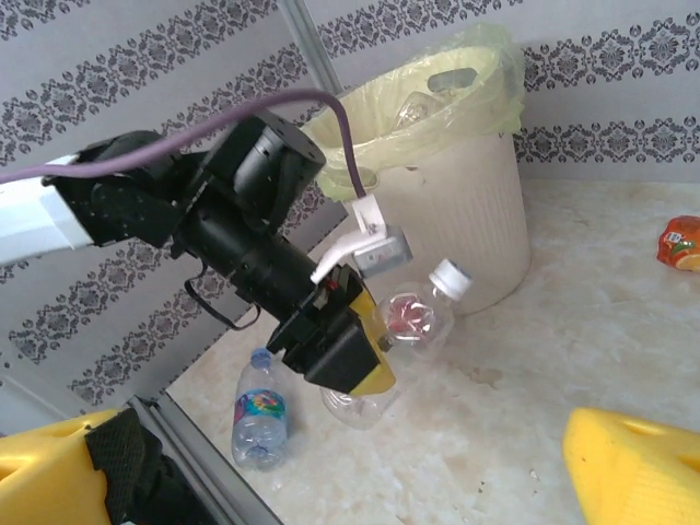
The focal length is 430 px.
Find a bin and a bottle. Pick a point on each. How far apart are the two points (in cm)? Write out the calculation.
Bin: pixel (441, 174), depth ≈ 47.6 cm
Bottle: pixel (258, 440), depth ≈ 53.5 cm
Offset across the image ≈ 38.4 cm
Depth offset = 53.5 - 47.6 = 5.9 cm
Total distance = sqrt(offset across the image^2 + depth offset^2) = sqrt(38.4^2 + 5.9^2) = 38.9 cm
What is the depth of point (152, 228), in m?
0.299
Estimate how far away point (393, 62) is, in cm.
83.7
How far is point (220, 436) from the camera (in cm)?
64.4
